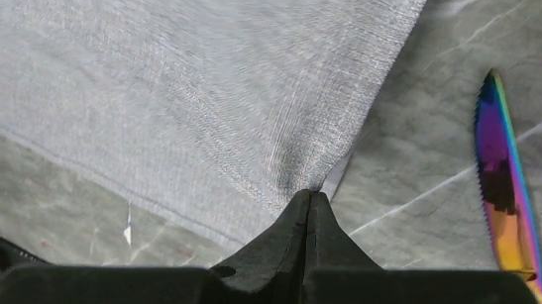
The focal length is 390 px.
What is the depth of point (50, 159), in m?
0.275
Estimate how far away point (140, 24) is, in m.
0.183
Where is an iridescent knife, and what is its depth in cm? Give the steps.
Position in the image: (502, 185)
Endpoints: (491, 241), (536, 230)
Size in the image = sqrt((536 - 491)^2 + (241 - 230)^2) = 46 px
Real size: about 2.1 cm
Distance from the camera = focal length * real size / size in the image = 390 * 2.1 / 46 = 17.8 cm
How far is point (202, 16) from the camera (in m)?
0.169
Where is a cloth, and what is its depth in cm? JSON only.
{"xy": [194, 61], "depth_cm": 18.2}
